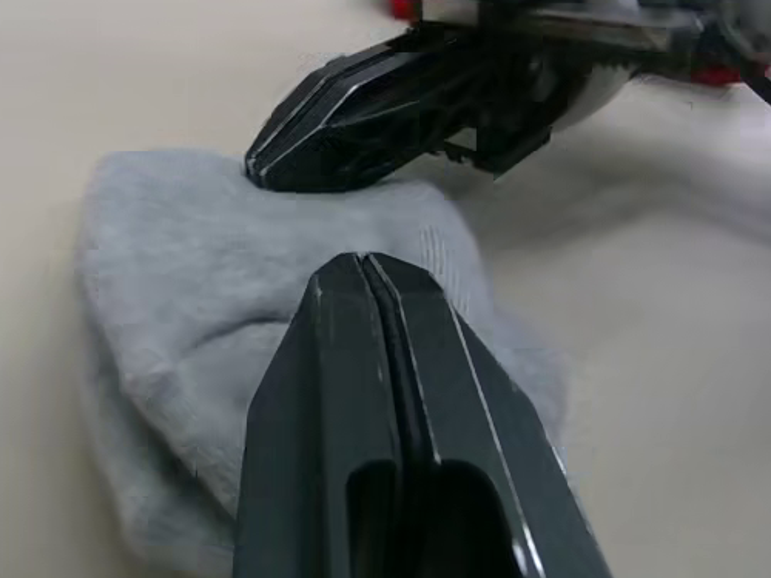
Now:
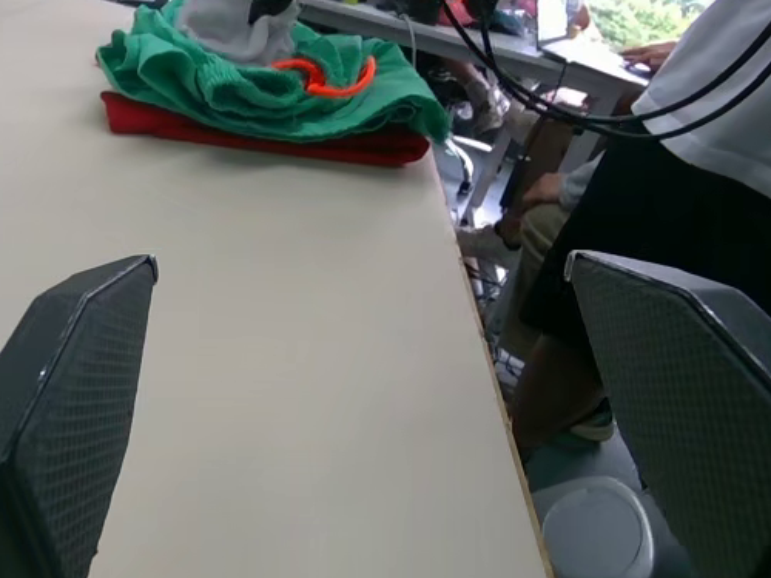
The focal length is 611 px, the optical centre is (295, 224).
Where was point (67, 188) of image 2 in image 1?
hidden
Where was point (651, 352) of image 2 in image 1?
on the gripper
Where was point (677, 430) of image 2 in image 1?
on the gripper
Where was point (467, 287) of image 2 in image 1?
out of view
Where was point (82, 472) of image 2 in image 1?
on the gripper
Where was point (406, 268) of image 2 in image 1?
out of view
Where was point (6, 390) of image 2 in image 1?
on the gripper
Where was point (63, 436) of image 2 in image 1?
on the gripper
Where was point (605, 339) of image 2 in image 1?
on the gripper
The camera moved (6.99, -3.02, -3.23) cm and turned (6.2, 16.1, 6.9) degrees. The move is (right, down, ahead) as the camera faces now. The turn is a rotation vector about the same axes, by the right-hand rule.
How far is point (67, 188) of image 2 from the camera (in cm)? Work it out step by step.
In image 1: hidden, so can't triangulate
Estimated depth ≈ 32.2 cm
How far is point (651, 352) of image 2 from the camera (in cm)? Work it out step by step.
In image 1: it moves with the camera, so can't triangulate
Estimated depth ≈ 7.8 cm
